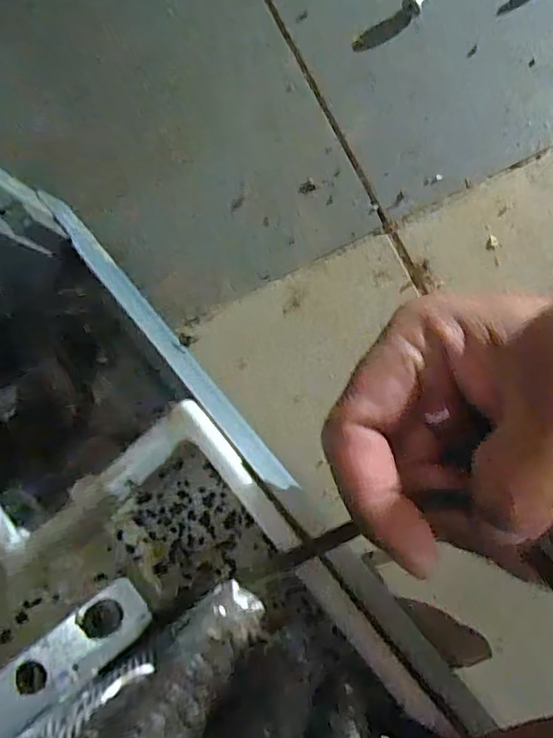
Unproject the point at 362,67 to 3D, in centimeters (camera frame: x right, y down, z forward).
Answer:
(4.7, -16.2, 26.8)

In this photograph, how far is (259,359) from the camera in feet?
0.87

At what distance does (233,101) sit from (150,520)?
0.20m

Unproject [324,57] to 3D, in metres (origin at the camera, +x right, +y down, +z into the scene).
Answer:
(0.028, -0.167, 0.272)

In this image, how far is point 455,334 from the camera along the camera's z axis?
0.520 ft

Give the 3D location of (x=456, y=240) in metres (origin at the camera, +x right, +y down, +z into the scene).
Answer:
(0.091, -0.066, 0.250)

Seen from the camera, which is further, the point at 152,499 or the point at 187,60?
the point at 187,60

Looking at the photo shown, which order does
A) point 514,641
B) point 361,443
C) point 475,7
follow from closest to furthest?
point 361,443
point 514,641
point 475,7

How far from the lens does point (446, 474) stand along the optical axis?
16.9cm

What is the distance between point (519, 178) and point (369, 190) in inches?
3.05

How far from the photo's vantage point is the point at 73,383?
264mm

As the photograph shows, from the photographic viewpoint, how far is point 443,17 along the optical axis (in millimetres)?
260

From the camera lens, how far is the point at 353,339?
258 millimetres

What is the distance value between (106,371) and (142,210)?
0.278 feet

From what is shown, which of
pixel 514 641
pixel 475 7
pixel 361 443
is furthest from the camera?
pixel 475 7

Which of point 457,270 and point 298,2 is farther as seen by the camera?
point 298,2

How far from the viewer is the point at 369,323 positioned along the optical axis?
25.7 centimetres

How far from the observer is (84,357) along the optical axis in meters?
0.27

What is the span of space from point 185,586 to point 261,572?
6.1 centimetres

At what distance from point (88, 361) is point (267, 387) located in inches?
3.08

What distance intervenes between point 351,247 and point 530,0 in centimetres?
17.1

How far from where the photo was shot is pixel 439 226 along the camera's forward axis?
0.25m

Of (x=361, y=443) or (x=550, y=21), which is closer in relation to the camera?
(x=361, y=443)
